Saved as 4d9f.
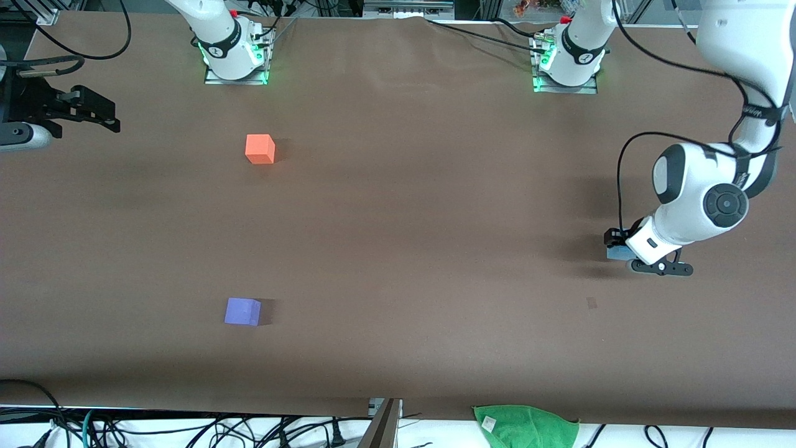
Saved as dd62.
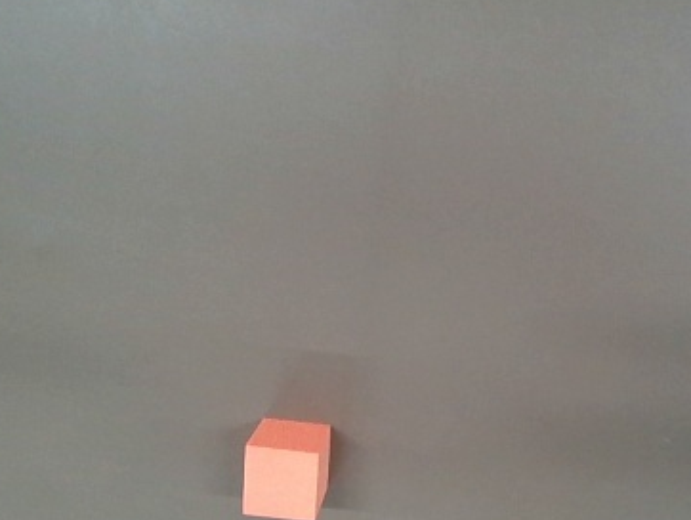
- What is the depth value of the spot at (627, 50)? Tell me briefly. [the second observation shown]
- Somewhere near 21.7 inches.
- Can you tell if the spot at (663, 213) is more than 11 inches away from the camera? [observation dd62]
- yes
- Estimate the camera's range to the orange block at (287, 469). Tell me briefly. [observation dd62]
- Approximately 23.4 inches.
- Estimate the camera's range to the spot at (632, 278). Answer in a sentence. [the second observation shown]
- I'd say 22.9 inches.
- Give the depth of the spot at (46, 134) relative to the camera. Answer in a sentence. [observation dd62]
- It's 24.7 inches away.
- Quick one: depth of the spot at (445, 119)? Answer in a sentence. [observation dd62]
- It's 22.9 inches away.
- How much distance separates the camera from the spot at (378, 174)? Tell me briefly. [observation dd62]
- Looks like 23.5 inches.
